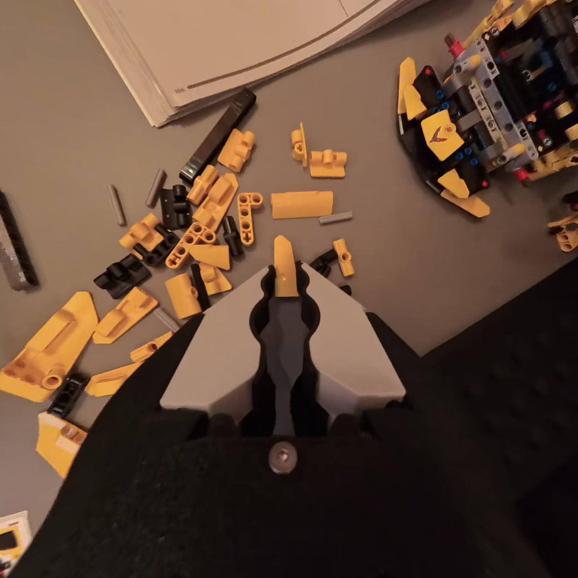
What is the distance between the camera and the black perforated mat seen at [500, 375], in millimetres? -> About 160 millimetres
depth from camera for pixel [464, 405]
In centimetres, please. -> About 15.3 centimetres
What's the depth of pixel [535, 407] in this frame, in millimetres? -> About 159 millimetres
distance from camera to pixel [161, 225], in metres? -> About 0.140 metres
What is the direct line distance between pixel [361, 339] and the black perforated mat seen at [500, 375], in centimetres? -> About 14.3 centimetres
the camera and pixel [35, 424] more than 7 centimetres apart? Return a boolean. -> True
